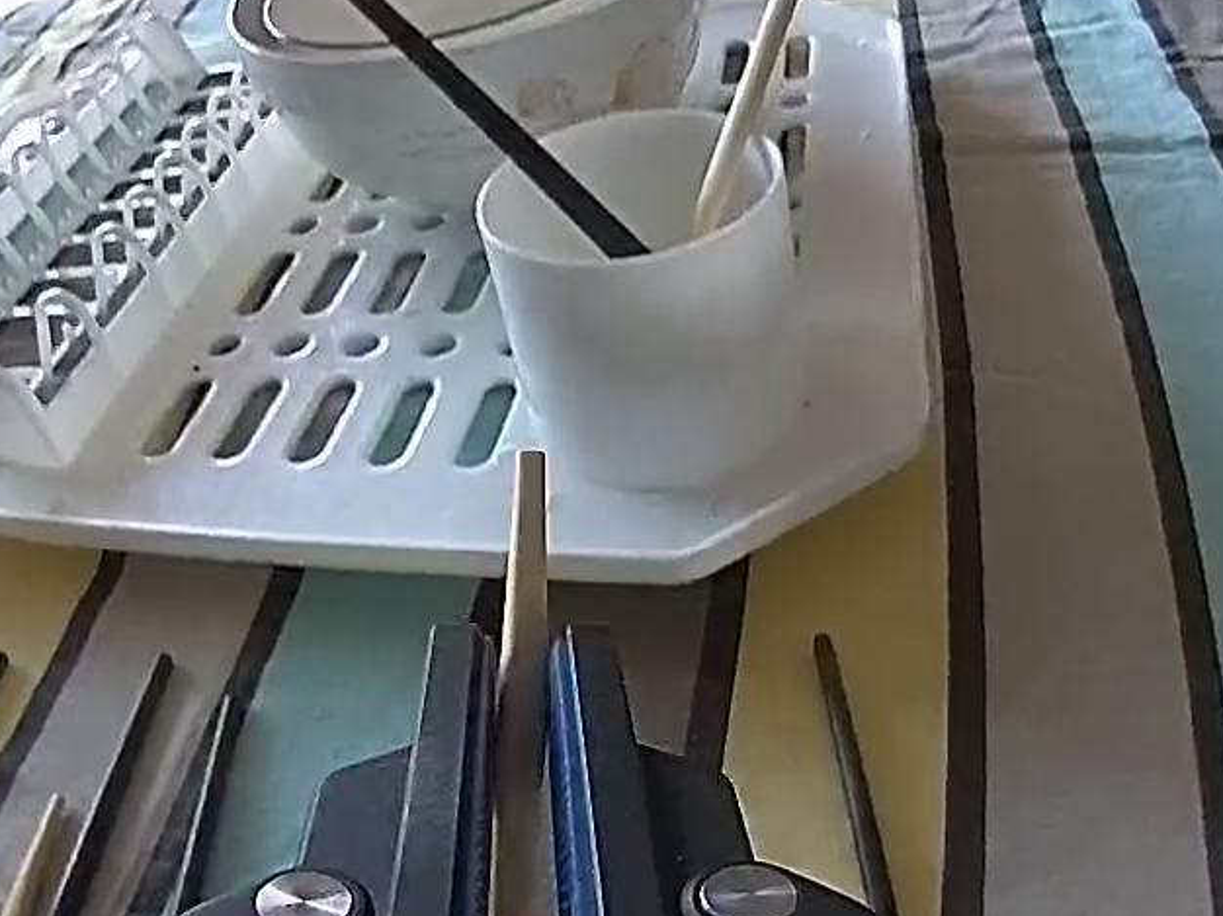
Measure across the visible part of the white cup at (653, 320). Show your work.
True size ≈ 9.1 cm
Opposite edges: (614, 115), (686, 491)
Apparent size = √((686 - 614)² + (491 - 115)²) = 383 px
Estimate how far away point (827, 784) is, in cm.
21.5
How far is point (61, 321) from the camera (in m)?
0.386
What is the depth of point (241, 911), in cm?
7.6
